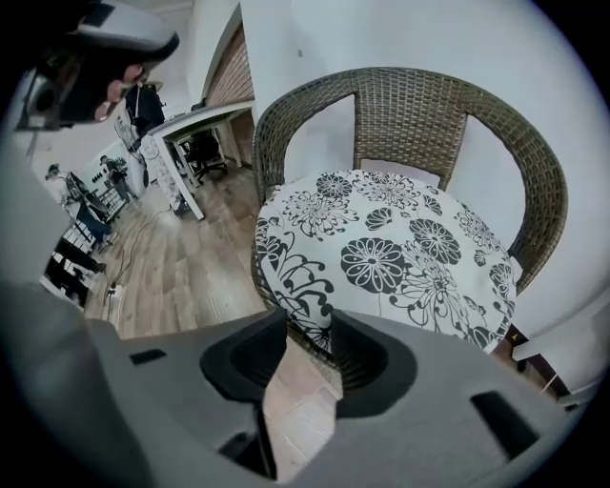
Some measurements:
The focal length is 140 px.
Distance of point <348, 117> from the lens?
0.350 meters
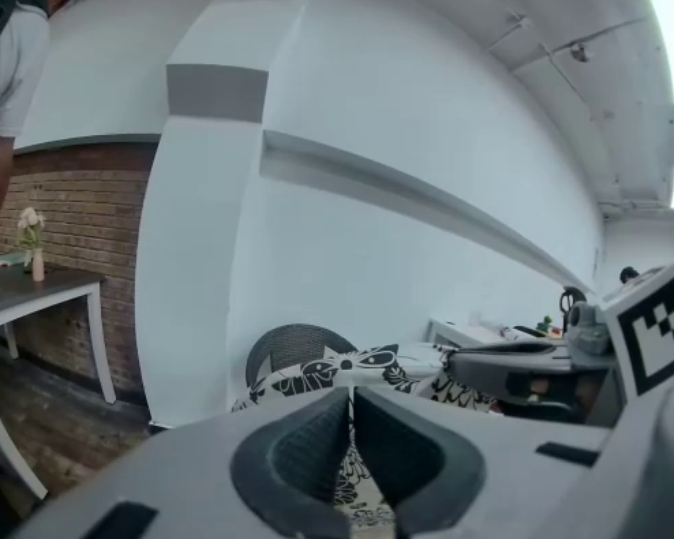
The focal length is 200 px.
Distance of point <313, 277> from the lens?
1.017 meters
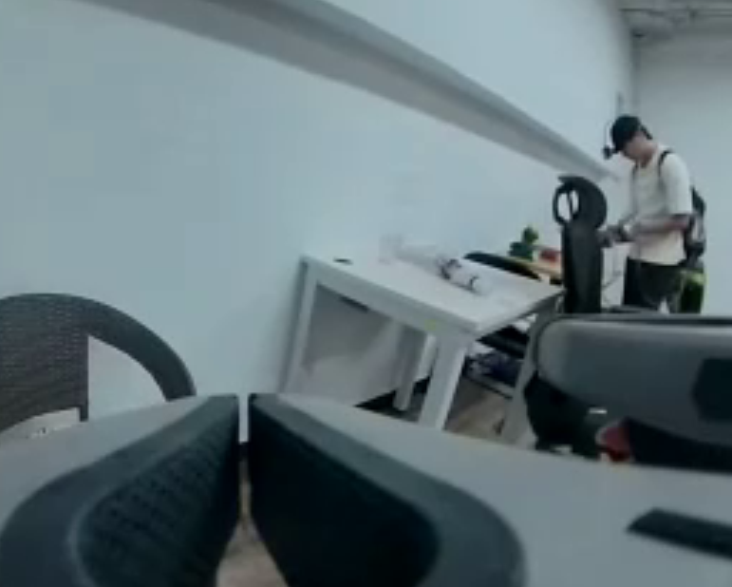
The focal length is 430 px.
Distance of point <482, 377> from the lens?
2.622 meters
